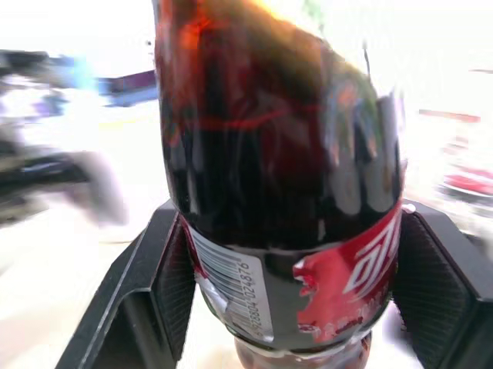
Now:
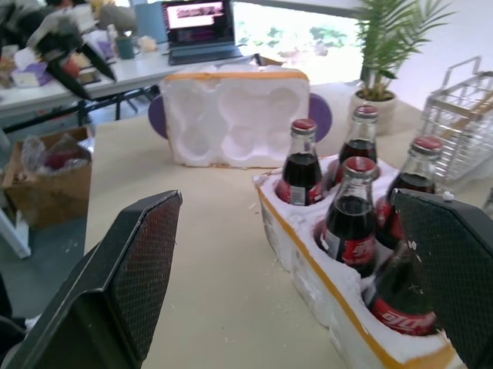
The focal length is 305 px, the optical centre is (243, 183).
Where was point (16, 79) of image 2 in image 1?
out of view
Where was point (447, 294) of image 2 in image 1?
on the gripper
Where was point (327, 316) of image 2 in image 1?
out of view
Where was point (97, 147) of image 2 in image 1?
out of view
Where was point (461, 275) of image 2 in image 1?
on the gripper
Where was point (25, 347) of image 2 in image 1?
on the gripper
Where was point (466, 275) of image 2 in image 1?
on the gripper
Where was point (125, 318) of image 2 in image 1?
on the gripper
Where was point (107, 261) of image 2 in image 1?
on the gripper
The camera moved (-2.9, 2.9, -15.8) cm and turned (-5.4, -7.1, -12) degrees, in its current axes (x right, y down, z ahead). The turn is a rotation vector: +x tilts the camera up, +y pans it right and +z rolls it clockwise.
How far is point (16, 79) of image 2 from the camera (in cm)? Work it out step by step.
Same point in image 1: out of view, so can't triangulate
Depth by eye ≈ 118.4 cm
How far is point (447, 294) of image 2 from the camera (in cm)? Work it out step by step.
Same point in image 1: it moves with the camera, so can't triangulate
Depth by eye ≈ 7.3 cm
